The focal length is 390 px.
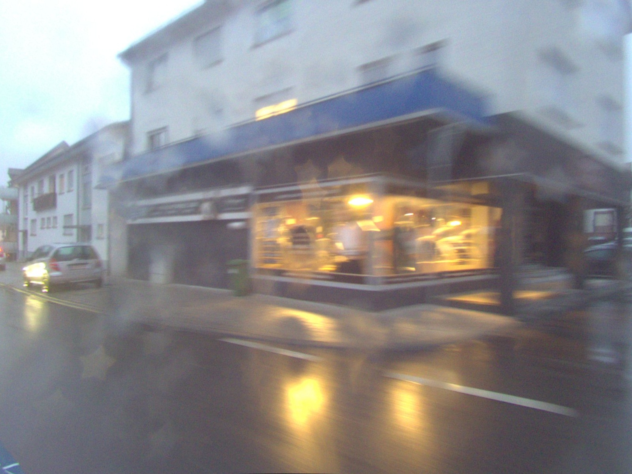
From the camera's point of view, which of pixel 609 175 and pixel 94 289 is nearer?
pixel 94 289

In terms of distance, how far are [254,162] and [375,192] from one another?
398cm

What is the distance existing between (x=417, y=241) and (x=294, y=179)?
11.0ft

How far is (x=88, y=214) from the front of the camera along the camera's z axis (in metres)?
22.5

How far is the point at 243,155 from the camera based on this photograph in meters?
10.7

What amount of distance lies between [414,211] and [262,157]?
4.28 m

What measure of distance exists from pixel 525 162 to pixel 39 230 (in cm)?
3422

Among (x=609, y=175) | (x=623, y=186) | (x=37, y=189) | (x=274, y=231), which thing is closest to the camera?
(x=274, y=231)

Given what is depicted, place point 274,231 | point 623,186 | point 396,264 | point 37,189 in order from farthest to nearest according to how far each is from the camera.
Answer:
point 37,189 > point 623,186 > point 274,231 > point 396,264

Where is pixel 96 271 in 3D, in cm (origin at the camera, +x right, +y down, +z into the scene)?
(-746, 116, 1292)

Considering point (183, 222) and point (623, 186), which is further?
point (623, 186)

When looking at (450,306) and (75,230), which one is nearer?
(450,306)

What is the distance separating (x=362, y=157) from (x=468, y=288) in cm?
486

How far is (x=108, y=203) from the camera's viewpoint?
20.0 meters

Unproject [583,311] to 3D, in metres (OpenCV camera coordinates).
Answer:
(6.45, 1.75, 9.98)

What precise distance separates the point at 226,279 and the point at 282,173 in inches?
145

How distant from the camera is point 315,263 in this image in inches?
377

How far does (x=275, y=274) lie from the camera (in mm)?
10461

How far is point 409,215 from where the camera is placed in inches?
364

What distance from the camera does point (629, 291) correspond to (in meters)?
14.2

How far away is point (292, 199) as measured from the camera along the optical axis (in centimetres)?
1008

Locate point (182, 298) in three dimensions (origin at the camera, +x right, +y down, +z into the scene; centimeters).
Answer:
(-353, 156, 1020)

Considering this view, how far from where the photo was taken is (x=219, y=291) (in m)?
11.2
